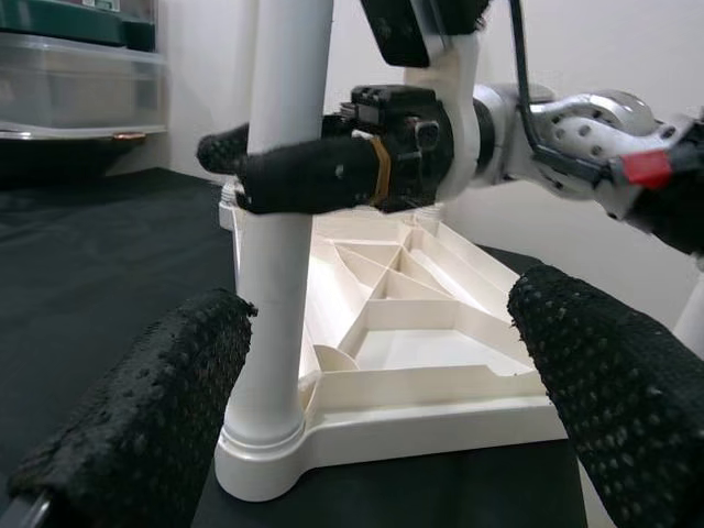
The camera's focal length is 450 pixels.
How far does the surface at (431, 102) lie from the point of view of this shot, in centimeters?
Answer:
21 cm
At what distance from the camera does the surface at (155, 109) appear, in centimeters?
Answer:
77 cm
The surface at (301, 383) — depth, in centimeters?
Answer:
26 cm
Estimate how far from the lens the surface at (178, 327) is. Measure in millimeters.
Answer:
74 mm
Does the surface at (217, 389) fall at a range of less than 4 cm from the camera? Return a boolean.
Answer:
false
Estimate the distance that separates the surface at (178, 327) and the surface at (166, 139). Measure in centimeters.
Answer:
88 cm
